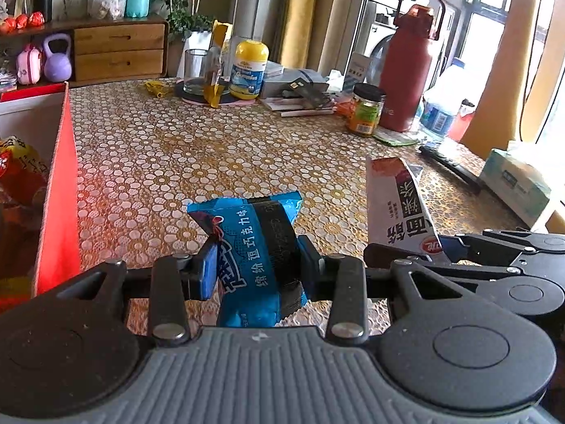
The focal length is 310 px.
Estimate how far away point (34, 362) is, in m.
0.039
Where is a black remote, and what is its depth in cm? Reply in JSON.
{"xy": [430, 151], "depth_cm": 49.7}
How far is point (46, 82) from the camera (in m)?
1.285
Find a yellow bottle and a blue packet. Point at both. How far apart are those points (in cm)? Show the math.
Yellow bottle: at (251, 53), depth ≈ 51.5 cm
Blue packet: at (258, 262), depth ≈ 12.7 cm
Offset across the image ≈ 24.4 cm
Depth offset = 51.5 − 12.7 = 38.8 cm
Straight-line distance = √(offset across the image² + depth offset²) = √(24.4² + 38.8²) = 45.8 cm
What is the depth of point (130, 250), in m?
0.246
